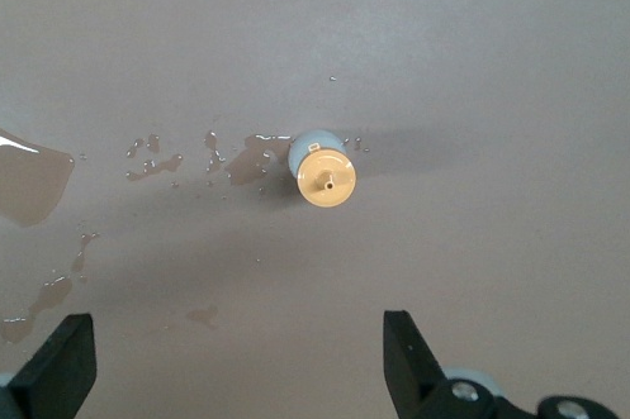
[request] Question for the scene: gripper goes 10cm ahead in its facing direction — is the sauce at 322,170 still beyond it?
[reply] Yes
[request] Tell me the sideways offset of the sauce at 322,170 relative to the end effector.
[reply] Right: 5.8cm
